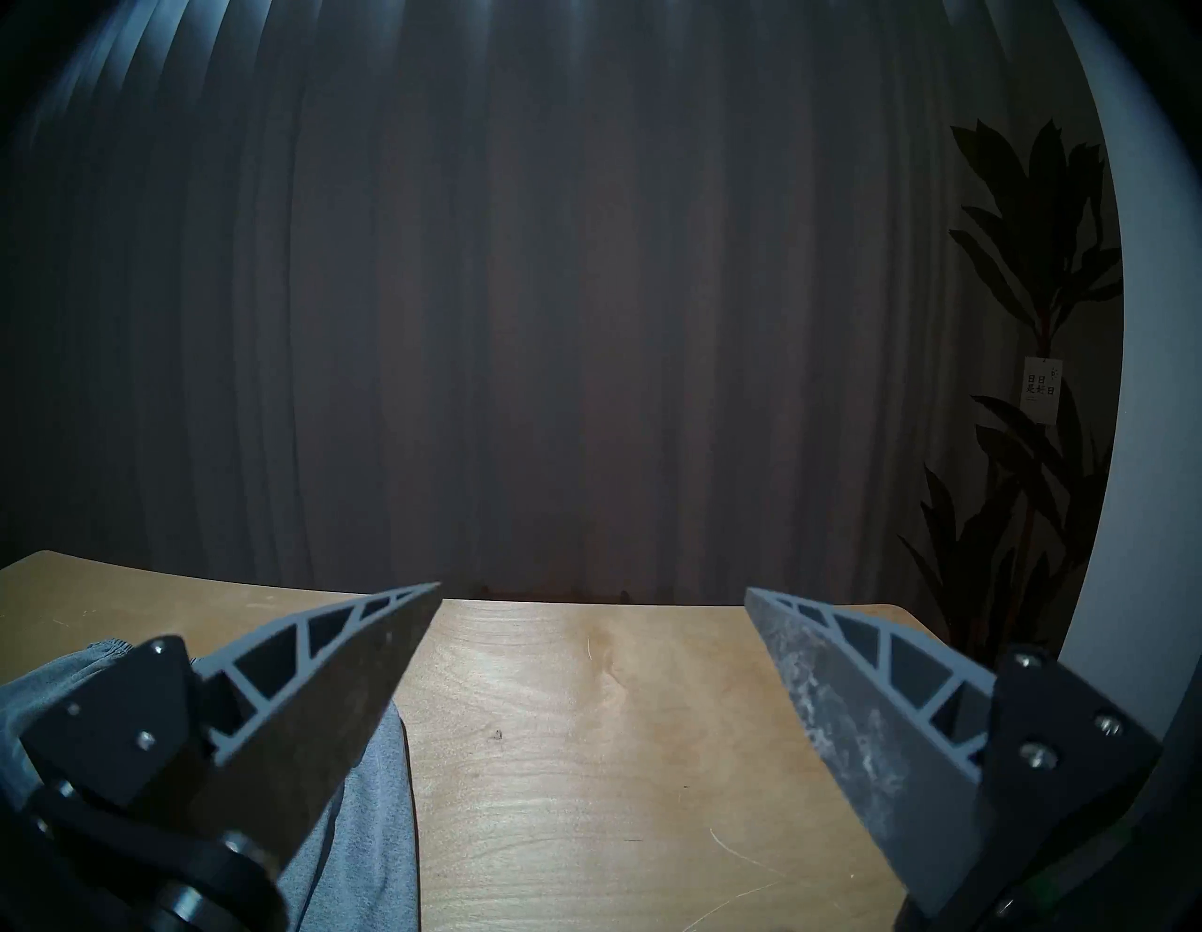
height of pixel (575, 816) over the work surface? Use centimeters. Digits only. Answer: 0.0
